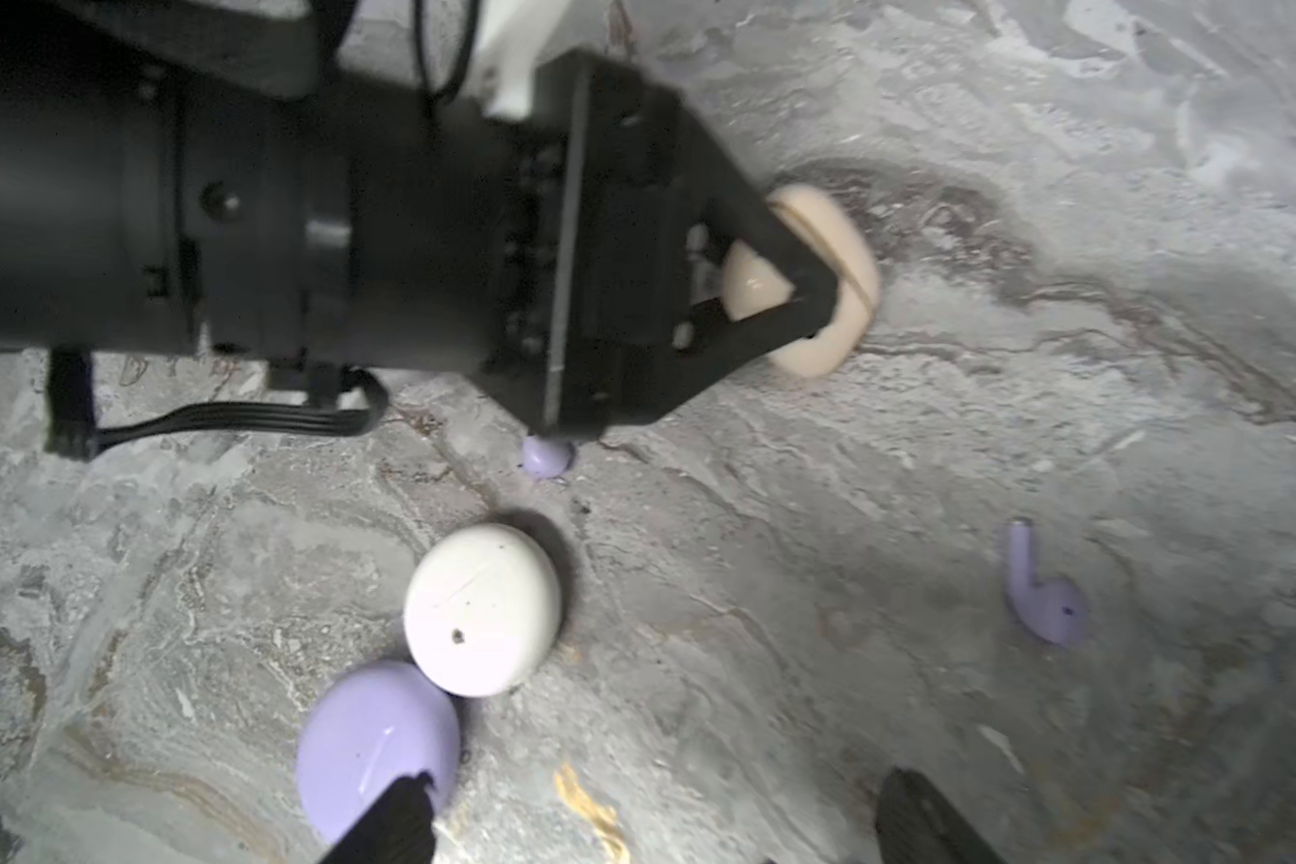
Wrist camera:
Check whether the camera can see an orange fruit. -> No
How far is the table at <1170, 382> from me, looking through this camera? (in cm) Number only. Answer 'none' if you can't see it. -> 20.1
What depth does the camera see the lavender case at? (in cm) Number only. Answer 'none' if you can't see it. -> 19.1
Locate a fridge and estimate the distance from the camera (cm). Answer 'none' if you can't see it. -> none
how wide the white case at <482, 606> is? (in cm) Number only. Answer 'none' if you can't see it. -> 4.8
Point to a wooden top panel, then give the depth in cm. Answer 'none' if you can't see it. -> none
